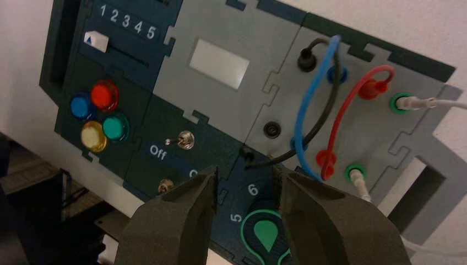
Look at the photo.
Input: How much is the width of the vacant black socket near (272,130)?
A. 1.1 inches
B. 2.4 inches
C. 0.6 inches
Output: C.
